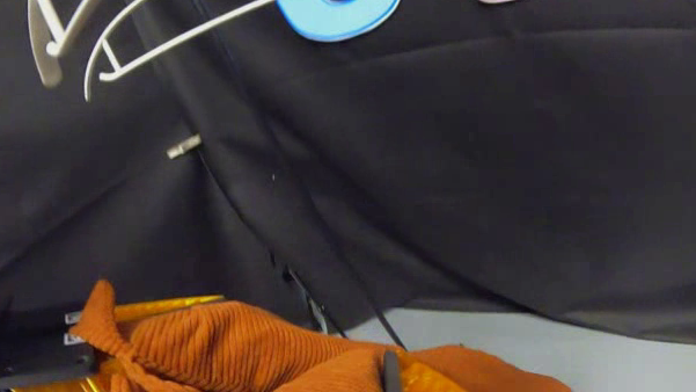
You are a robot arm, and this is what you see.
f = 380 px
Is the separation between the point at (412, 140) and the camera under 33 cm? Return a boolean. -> False
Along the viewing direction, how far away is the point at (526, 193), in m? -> 0.686 m.
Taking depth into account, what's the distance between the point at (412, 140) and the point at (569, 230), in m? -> 0.402 m.
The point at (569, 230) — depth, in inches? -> 27.0 in.
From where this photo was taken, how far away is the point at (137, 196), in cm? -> 99.1 cm.
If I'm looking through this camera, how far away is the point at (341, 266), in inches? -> 50.3 in.
